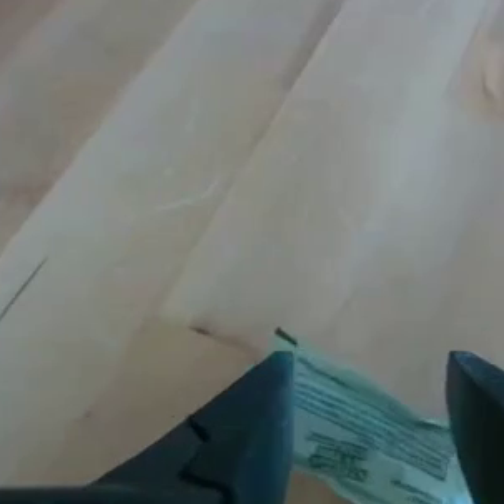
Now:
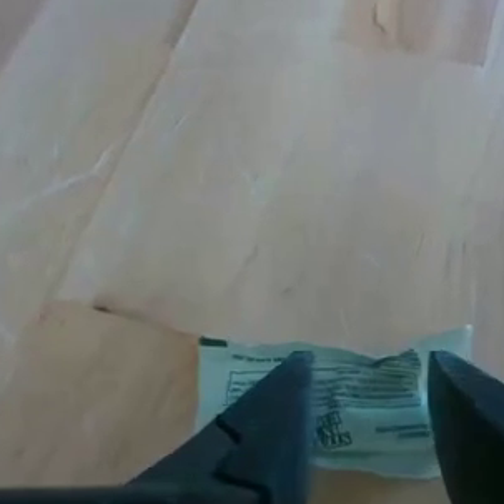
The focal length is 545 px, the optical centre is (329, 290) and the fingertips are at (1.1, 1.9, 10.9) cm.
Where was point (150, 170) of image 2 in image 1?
[257, 204]
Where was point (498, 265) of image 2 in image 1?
out of view
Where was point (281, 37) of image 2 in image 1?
[394, 91]
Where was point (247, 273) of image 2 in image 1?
[339, 316]
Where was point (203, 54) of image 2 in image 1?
[318, 97]
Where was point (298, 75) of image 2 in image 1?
[407, 130]
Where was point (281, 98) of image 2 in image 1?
[388, 150]
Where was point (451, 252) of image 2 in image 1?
out of view
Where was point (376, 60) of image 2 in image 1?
[483, 126]
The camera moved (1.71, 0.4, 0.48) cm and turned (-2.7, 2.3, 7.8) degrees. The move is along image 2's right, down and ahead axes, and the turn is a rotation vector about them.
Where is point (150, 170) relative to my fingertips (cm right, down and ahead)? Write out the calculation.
In image 1: (257, 204)
Lens distortion: small
Without the rotation = (257, 204) rotated by (2.7, -2.3, -7.8) degrees = (221, 189)
Disparity in x = 221 - 150 = 71 px
Pixels from centre = 221 - 329 = -108 px
Depth = (focal length * move right - pixels from centre * move ahead) / disparity = (545 * 1.71 - (-108) * 0.48) / 71 = (931.95 - (-51.84)) / 71 = 983.79 / 71 = 13.9 cm
Right of the camera = (x - centre x) * depth / focal length = (150 - 329) * 13.9 / 545 = -4.6 cm
Down from the camera = (y - centre y) * depth / focal length = (170 - 290) * 13.9 / 545 = -3.1 cm
From the fingertips = (right, down, depth) - fingertips = (-4.6, -3.1, 13.9) - (1.1, 1.9, 10.9) = (-5.7, -5.0, 3.0) cm
Would the fingertips close on that exact spot? no
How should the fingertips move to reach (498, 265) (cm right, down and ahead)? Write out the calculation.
In image 1: out of view, so can't triangulate
Estimated depth ≈ 12.5 cm
Right of the camera = (x - centre x) * depth / focal length = (498 - 329) * 12.5 / 545 = 3.9 cm
Down from the camera = (y - centre y) * depth / focal length = (265 - 290) * 12.5 / 545 = -0.6 cm
From the fingertips = (right, down, depth) - fingertips = (3.9, -0.6, 12.5) - (1.1, 1.9, 10.9) = (2.8, -2.5, 1.6) cm
Would the fingertips close on that exact spot? no
